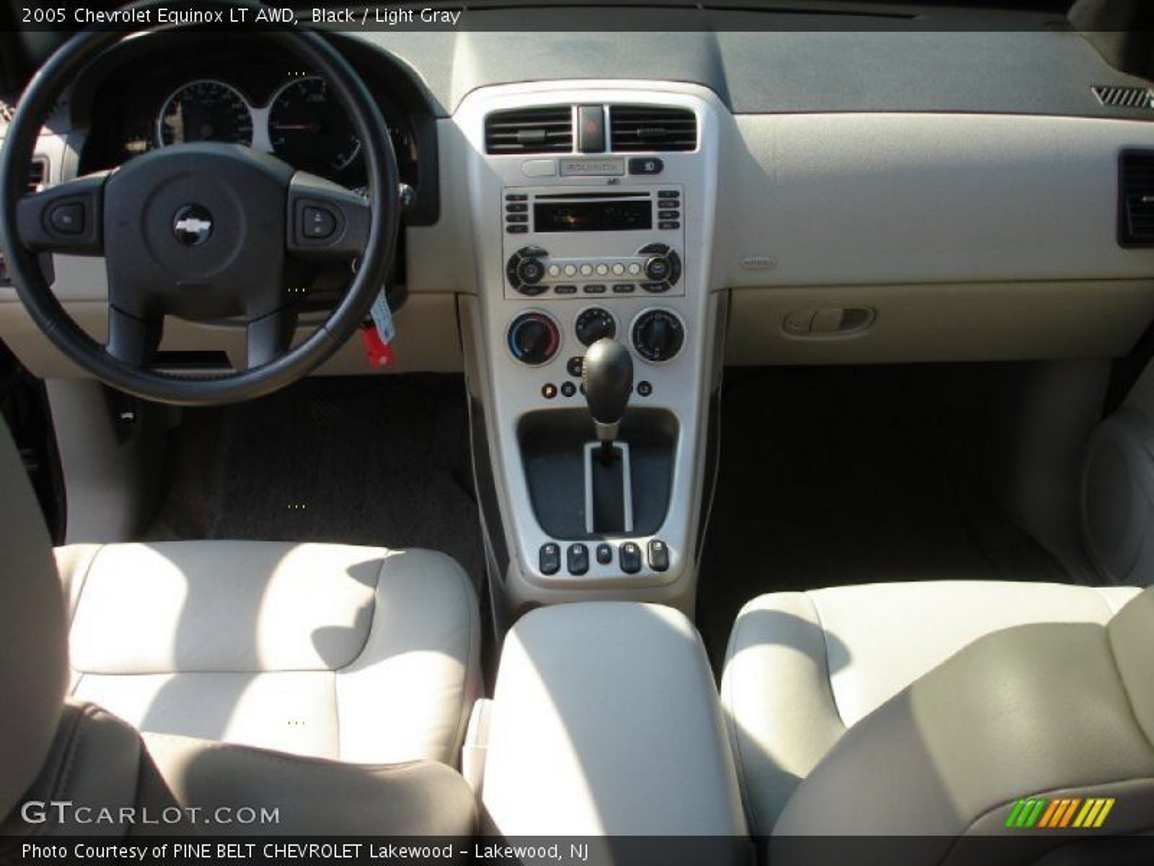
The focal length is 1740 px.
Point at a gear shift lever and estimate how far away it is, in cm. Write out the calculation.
Pixel: (608, 390)
Endpoints: (606, 462), (608, 338)
Span in the image = sqrt((608 - 606)^2 + (462 - 338)^2) = 124 px
Real span: about 15.1 cm
Depth = focal length * real span / span in the image = 1740 * 15.1 / 124 = 211.9 cm
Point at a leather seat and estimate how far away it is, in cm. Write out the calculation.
Pixel: (279, 645)
Endpoints: (71, 619), (478, 668)
Span in the image = sqrt((478 - 71)^2 + (668 - 619)^2) = 410 px
Real span: about 46.9 cm
Depth = focal length * real span / span in the image = 1740 * 46.9 / 410 = 199.0 cm
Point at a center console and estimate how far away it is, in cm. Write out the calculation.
Pixel: (576, 290)
Endpoints: (589, 87), (602, 593)
Span in the image = sqrt((602 - 589)^2 + (593 - 87)^2) = 506 px
Real span: about 65.4 cm
Depth = focal length * real span / span in the image = 1740 * 65.4 / 506 = 224.9 cm
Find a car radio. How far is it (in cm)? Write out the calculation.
Pixel: (593, 241)
Endpoints: (505, 243), (683, 237)
Span in the image = sqrt((683 - 505)^2 + (243 - 237)^2) = 178 px
Real span: about 22.9 cm
Depth = focal length * real span / span in the image = 1740 * 22.9 / 178 = 223.9 cm
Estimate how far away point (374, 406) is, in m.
2.98
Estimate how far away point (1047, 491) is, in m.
2.68
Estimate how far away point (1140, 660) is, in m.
1.38
